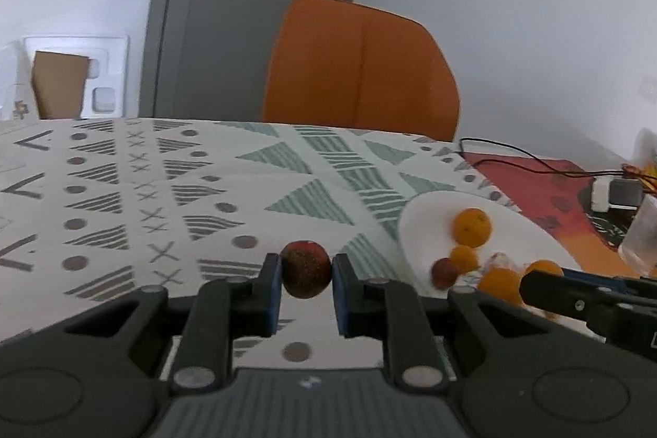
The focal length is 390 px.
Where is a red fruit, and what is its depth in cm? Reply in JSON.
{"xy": [305, 264], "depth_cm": 14.2}
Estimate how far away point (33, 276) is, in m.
0.199
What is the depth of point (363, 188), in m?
0.402
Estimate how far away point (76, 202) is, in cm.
27.2
